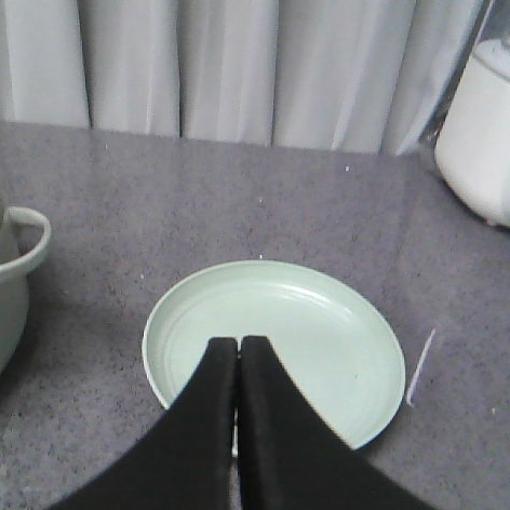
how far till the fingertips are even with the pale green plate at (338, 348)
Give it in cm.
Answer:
Only counting the approach direction, the pale green plate at (338, 348) is forward of the fingertip plane by 28 centimeters.
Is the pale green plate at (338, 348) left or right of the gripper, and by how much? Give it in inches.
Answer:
In the left-right direction, the pale green plate at (338, 348) is displaced from the claw by 3 inches right.
